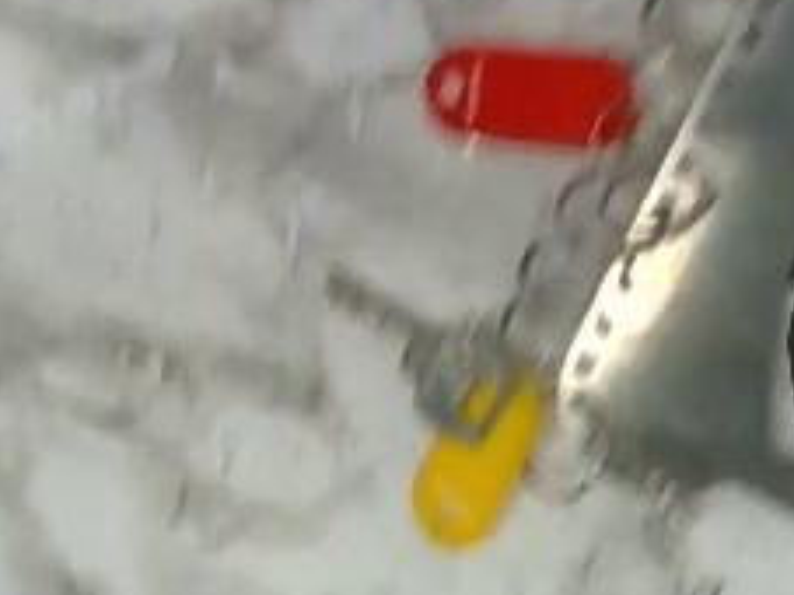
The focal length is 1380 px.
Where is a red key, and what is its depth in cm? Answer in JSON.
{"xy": [522, 96], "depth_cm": 30.8}
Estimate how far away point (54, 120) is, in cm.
35.1
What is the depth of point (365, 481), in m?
0.332
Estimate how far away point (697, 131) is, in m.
0.295
